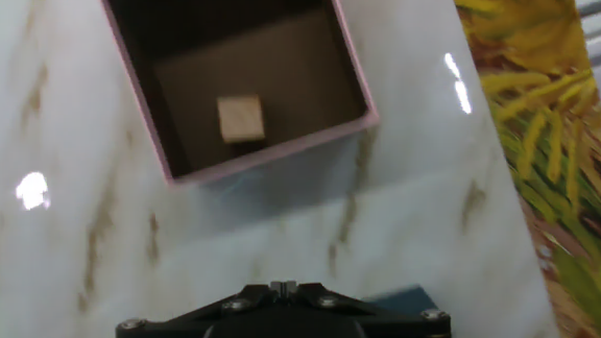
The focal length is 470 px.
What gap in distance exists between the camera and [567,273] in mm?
383

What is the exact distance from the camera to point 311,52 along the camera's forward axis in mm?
366

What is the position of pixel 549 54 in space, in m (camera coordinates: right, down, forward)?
(0.193, -0.089, 0.370)

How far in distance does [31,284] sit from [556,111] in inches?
17.24

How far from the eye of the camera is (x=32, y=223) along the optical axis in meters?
0.375

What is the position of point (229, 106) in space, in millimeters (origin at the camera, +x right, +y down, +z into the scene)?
(-52, -45, 338)

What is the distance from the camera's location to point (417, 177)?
0.376m

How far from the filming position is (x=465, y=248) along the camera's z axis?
1.250ft

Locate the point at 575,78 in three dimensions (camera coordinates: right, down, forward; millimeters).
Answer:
(214, -70, 371)

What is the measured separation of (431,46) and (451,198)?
121mm

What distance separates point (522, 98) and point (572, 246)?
12.5 centimetres

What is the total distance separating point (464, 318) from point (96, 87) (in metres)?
0.346

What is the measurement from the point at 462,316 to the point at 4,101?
402 mm

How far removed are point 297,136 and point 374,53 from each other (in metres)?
0.088

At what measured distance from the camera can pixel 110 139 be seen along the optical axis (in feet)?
1.217

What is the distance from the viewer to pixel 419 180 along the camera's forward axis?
37.7 cm

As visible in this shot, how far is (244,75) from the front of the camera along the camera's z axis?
1.203 feet

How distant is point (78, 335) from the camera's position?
0.382m
